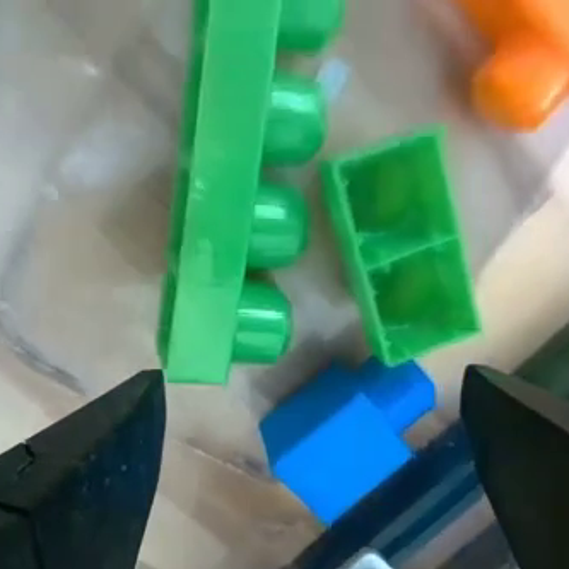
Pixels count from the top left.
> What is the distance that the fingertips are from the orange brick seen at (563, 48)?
13 cm.
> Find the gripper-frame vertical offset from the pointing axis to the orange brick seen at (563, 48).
Up 7 cm.
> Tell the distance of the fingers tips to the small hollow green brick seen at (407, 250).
7 cm.
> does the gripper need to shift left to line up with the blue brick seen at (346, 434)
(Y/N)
N.
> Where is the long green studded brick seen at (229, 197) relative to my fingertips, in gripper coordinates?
Left 2 cm; up 3 cm; forward 6 cm.
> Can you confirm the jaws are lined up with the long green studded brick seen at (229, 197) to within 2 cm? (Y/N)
N.
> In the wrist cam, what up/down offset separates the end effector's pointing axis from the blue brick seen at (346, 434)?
Down 5 cm.
